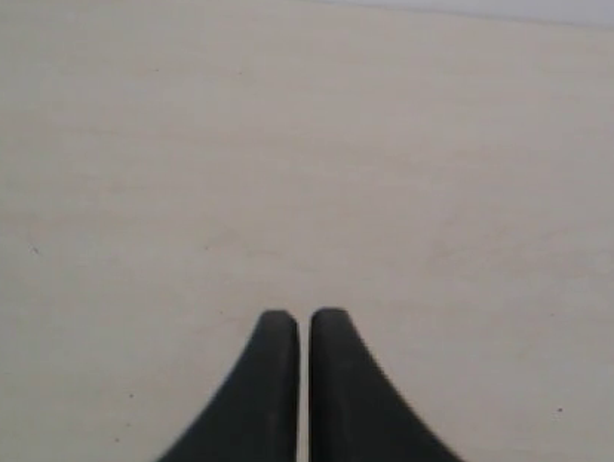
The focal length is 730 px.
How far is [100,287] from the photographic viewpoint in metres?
0.360

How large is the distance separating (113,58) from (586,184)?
0.346m

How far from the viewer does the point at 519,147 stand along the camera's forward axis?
506 mm

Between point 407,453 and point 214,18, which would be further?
point 214,18

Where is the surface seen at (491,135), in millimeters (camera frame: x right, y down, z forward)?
(131, -67, 514)

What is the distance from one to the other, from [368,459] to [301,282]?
0.302 metres

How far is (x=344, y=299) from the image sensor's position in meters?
0.373

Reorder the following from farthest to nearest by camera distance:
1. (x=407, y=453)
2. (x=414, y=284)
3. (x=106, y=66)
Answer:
(x=106, y=66) > (x=414, y=284) > (x=407, y=453)

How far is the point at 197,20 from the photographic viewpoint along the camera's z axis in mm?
607

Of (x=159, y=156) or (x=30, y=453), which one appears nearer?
(x=30, y=453)

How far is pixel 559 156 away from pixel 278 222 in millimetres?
216

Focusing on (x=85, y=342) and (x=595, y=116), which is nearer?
(x=85, y=342)

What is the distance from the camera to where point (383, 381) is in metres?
0.093

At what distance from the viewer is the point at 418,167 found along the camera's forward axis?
473 millimetres

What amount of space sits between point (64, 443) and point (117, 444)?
0.80 inches

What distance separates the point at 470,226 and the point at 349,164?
0.286 feet

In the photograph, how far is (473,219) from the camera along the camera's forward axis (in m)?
0.437

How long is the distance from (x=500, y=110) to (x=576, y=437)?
0.929 feet

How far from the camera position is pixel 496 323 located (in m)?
0.372

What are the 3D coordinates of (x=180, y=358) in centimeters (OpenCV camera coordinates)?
(-5.7, 5.6, 33.4)

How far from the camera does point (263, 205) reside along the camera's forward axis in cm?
42.4

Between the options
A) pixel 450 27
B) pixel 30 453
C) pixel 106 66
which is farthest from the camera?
pixel 450 27

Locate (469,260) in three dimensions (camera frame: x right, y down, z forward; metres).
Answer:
(0.090, 0.016, 0.407)
